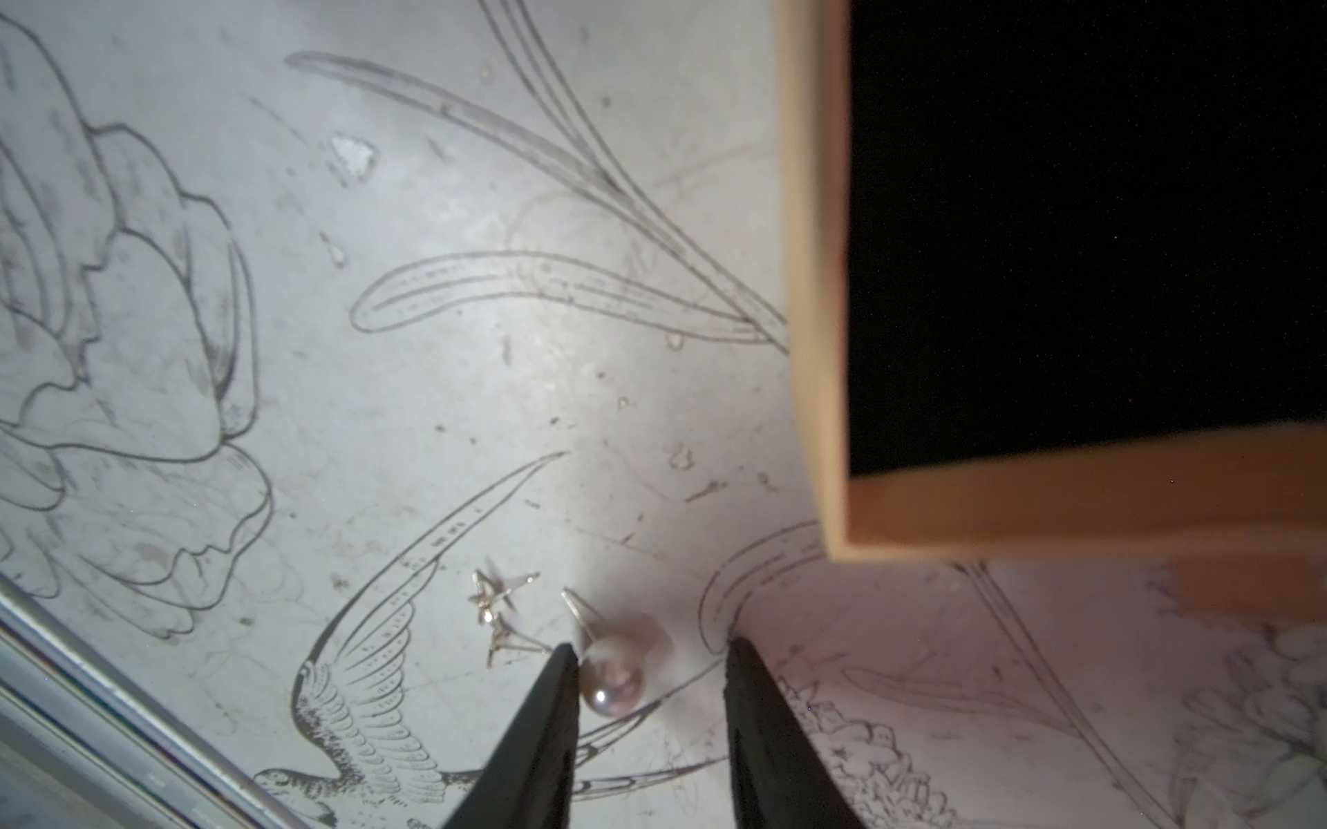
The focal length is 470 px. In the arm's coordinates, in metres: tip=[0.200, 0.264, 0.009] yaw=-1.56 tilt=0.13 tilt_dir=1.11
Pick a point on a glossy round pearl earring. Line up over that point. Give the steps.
Glossy round pearl earring: at (610, 658)
Going straight down, the gripper lands at: (656, 655)
Offset right in the image ≈ -0.010 m
Offset up in the image ≈ 0.002 m
Image right, in the arm's axes = (cos(yaw), sin(yaw)) = (cos(-1.56), sin(-1.56)) = (0.011, -1.000)
Image up, in the arm's axes = (-sin(yaw), cos(yaw)) = (1.000, 0.011)
Move = offset right · image right + offset up · image up = -0.010 · (0.011, -1.000) + 0.002 · (1.000, 0.011) = (0.002, 0.010) m
New position = tip + move = (0.200, 0.264) + (0.002, 0.010) = (0.202, 0.274) m
Distance to move = √(0.002² + 0.010²) = 0.010 m
Lined up before the move (within 0.02 m)? 0.010 < 0.02, so yes
